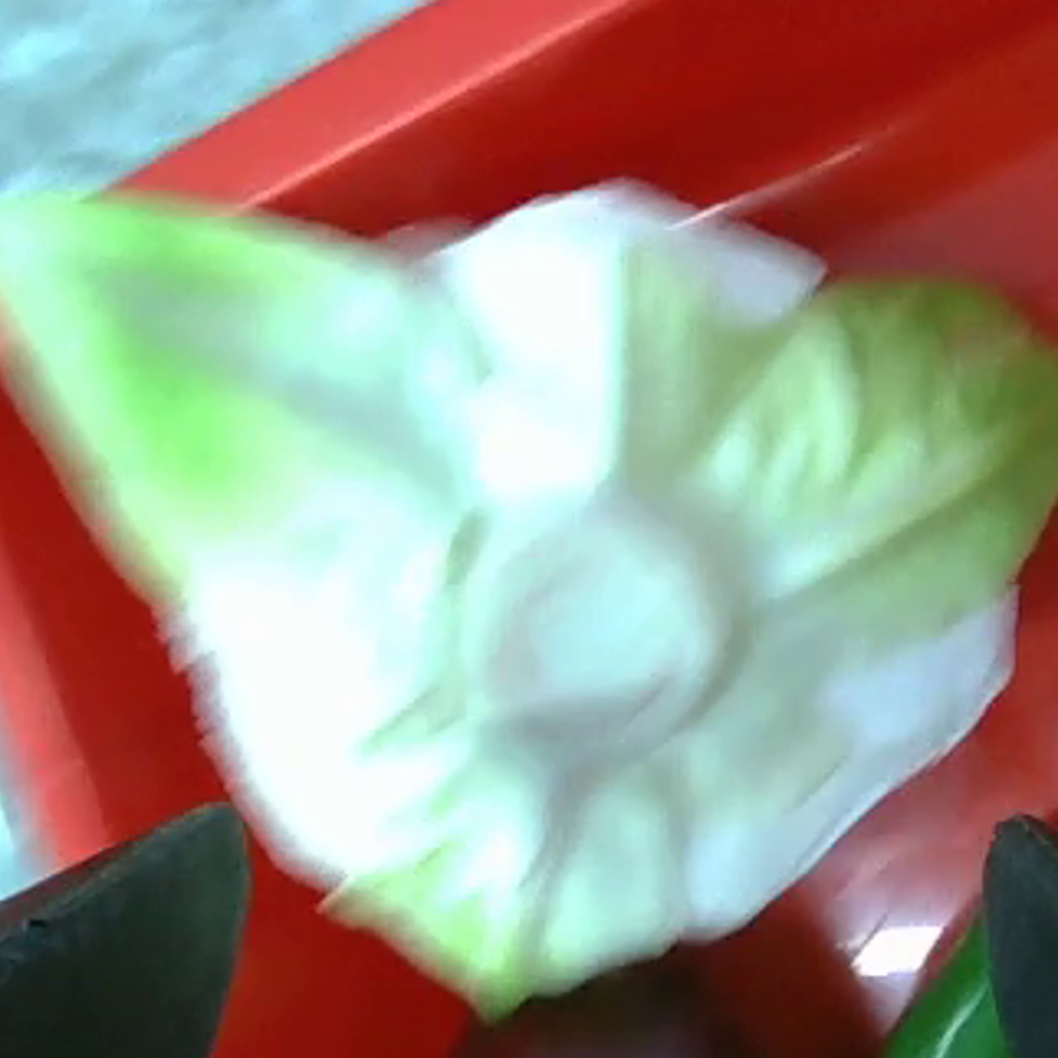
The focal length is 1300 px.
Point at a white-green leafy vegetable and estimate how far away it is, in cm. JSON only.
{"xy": [576, 543], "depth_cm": 15.8}
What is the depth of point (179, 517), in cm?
17.0
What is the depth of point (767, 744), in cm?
17.8
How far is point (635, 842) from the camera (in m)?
0.18
